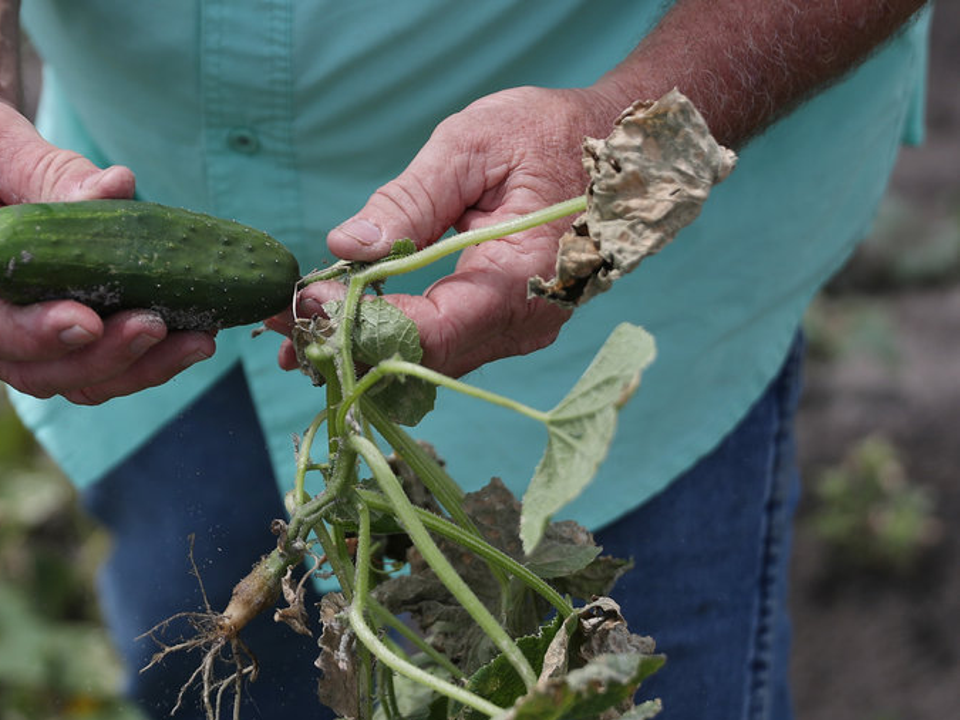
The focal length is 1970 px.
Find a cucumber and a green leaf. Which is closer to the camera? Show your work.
Cucumber: at (130, 261), depth ≈ 80.3 cm
Green leaf: at (585, 429), depth ≈ 70.0 cm
Depths: 70.0 < 80.3
Closer: green leaf
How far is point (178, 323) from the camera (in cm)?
82.5
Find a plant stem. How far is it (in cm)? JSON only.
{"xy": [452, 244], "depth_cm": 75.9}
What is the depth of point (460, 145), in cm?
81.7
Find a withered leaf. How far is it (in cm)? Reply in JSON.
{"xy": [482, 581], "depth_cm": 82.7}
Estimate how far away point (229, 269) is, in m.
0.816
